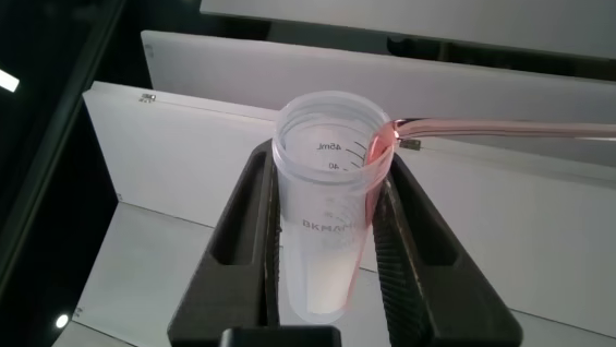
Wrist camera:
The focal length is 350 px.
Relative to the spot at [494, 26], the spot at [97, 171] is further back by 1.78 metres.
